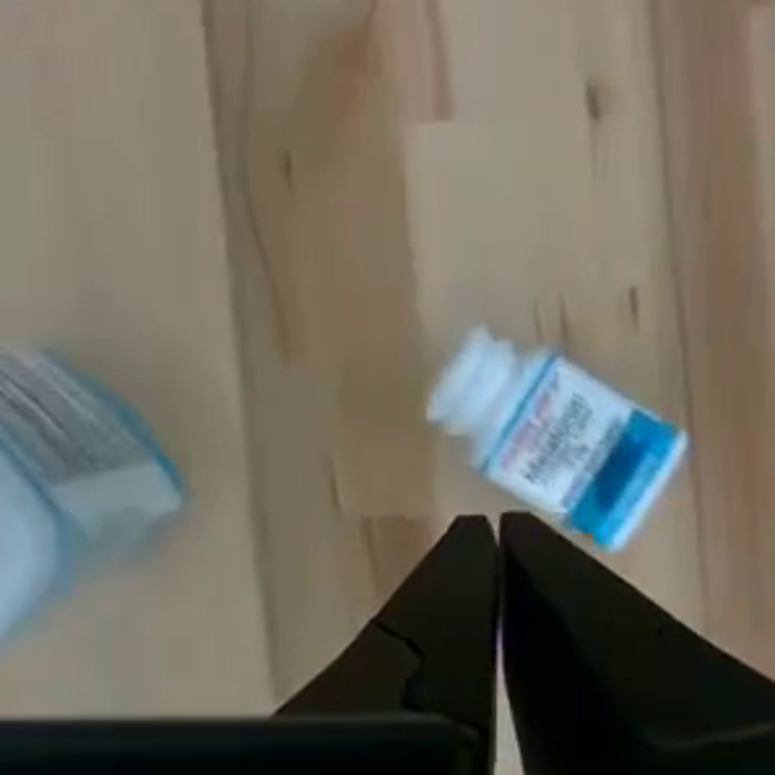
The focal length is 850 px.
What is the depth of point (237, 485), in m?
0.186
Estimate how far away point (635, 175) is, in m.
0.317
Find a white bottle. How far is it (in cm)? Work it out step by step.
Pixel: (570, 446)
Opposite edges: (445, 368), (655, 499)
Span in the image = √((655 - 445)² + (499 - 368)²) = 248 px
Actual span ≈ 8.4 cm
Depth = focal length · actual span / span in the image = 850 · 8.4 / 248 = 28.8 cm
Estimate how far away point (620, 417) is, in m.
0.285
